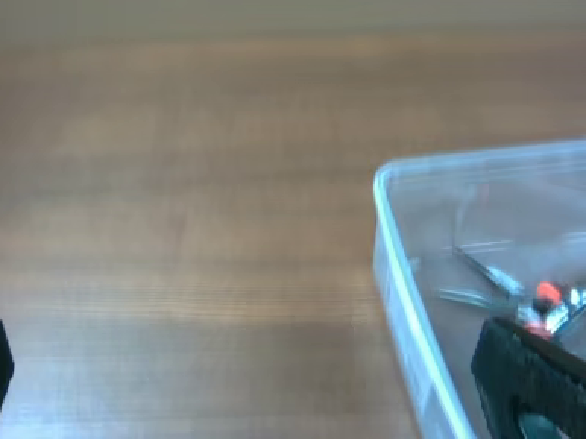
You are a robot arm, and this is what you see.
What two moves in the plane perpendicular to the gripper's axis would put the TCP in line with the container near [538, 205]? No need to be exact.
The gripper should go 22 cm right and 12 cm down.
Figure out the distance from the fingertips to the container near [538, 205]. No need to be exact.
36 cm in a straight line.
